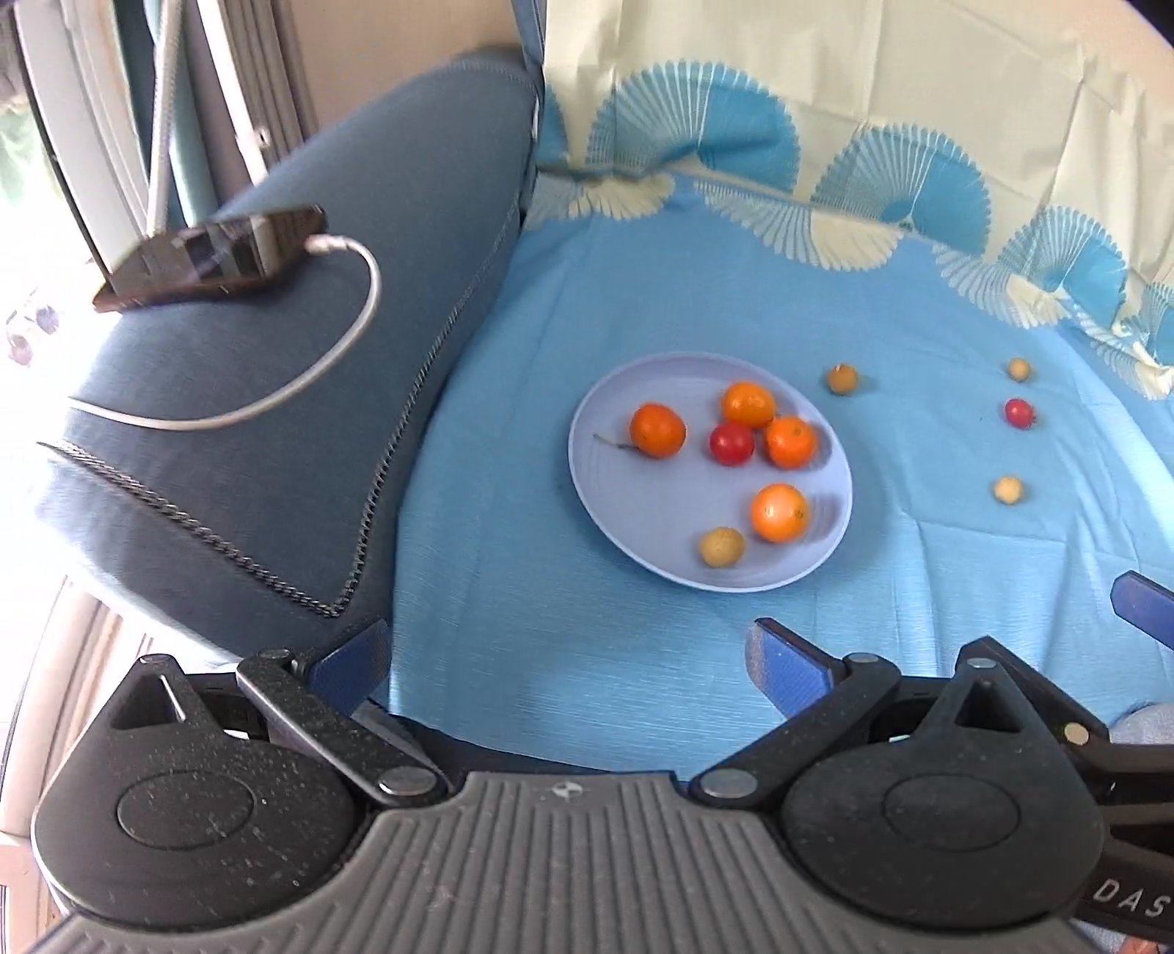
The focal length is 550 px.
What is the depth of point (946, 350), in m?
0.452
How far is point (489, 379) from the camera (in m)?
0.385
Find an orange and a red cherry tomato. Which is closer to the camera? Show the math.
Orange: pixel (780, 514), depth ≈ 31.2 cm
Red cherry tomato: pixel (731, 442), depth ≈ 35.3 cm
Depths: 31.2 < 35.3
Closer to the camera: orange
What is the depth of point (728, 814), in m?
0.052
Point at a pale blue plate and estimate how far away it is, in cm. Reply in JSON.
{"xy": [654, 508], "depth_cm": 34.2}
